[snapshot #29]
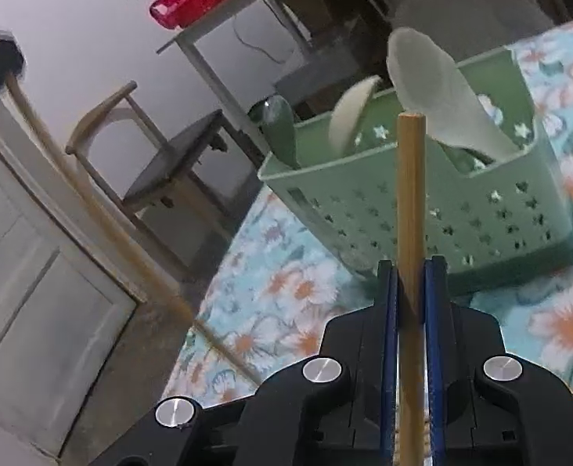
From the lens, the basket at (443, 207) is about 273 mm away.
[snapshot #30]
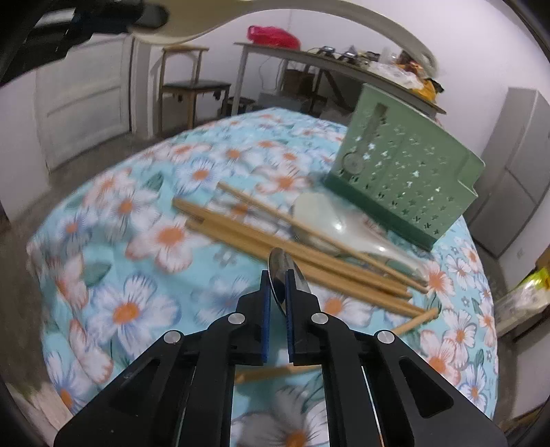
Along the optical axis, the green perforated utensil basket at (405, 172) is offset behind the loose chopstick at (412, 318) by 46 mm.
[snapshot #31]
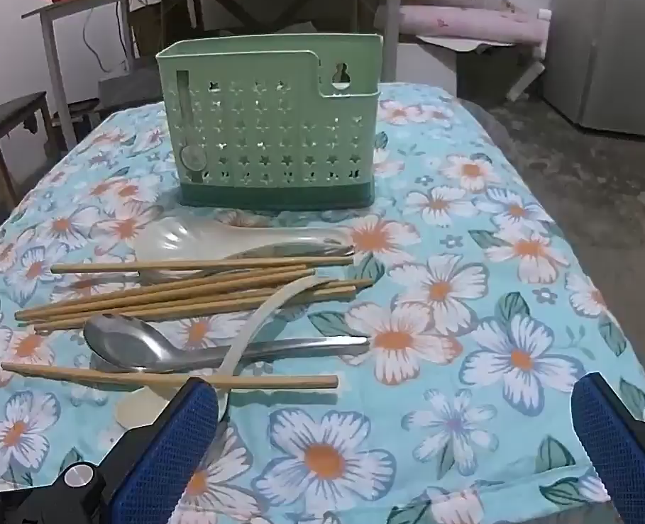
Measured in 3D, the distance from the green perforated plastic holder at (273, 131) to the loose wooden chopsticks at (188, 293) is 140 mm.
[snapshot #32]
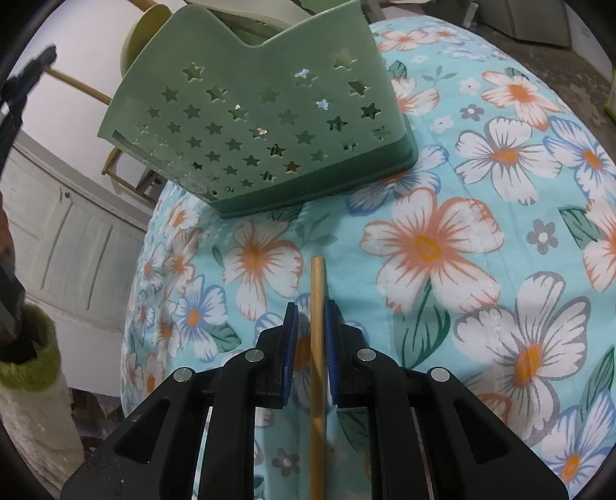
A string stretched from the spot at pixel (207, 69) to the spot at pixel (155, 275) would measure 228 mm.
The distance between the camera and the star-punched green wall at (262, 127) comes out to 106 mm.
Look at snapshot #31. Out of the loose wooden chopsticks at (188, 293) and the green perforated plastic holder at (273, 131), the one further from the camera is the green perforated plastic holder.
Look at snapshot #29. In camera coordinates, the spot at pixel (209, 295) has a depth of 565 mm.
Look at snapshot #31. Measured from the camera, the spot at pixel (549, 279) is 279 mm away.
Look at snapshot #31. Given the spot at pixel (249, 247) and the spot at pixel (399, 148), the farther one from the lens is the spot at pixel (399, 148).
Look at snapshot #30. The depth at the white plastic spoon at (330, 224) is 202 mm.
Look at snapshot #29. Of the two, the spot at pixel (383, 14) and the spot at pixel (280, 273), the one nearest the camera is the spot at pixel (280, 273).
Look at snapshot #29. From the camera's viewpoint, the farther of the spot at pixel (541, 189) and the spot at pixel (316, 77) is the spot at pixel (316, 77).
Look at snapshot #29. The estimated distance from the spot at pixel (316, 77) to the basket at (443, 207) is 1245 mm.
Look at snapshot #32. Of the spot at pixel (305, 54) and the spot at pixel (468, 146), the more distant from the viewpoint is the spot at pixel (468, 146).
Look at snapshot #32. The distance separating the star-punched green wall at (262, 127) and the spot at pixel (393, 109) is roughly 67 mm.
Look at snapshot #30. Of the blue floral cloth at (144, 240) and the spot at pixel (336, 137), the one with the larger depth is the spot at pixel (336, 137).
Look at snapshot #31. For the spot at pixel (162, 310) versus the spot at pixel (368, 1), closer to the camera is the spot at pixel (162, 310).
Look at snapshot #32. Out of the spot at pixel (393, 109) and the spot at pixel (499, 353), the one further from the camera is the spot at pixel (393, 109).
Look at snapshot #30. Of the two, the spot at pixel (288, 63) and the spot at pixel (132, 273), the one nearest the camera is the spot at pixel (132, 273).
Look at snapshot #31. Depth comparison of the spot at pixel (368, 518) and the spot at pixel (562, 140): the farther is the spot at pixel (562, 140).
